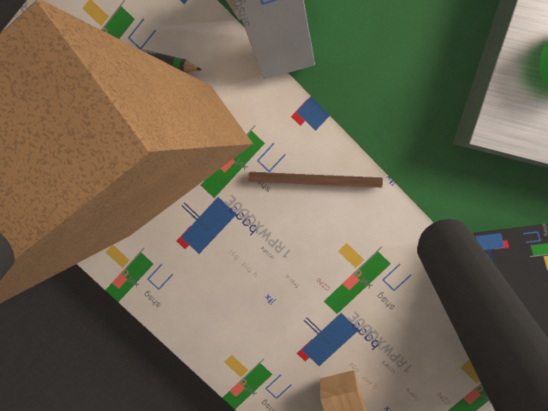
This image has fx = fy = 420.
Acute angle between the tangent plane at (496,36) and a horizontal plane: 90 degrees
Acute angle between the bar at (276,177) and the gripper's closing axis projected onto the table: 3 degrees
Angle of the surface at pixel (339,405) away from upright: 90 degrees
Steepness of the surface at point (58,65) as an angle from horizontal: 0 degrees
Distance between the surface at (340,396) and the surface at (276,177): 19.7 centimetres
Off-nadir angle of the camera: 11 degrees
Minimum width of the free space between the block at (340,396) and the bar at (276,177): 17.4 centimetres
